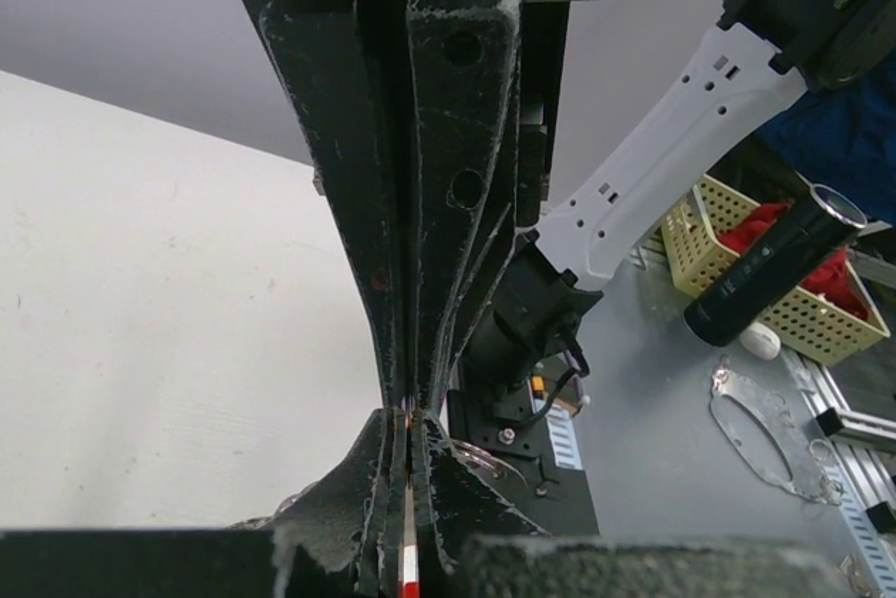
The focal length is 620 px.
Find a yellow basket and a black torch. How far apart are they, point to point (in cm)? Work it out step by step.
Yellow basket: at (821, 331), depth ≈ 83.0 cm
Black torch: at (824, 221), depth ≈ 65.2 cm
Gap across the image ≈ 16.0 cm
Depth gap = 83.0 − 65.2 = 17.8 cm
Distance = √(gap across the image² + depth gap²) = √(16.0² + 17.8²) = 23.9 cm
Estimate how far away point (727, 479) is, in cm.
63.4
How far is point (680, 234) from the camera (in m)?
0.86
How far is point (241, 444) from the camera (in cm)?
45.2
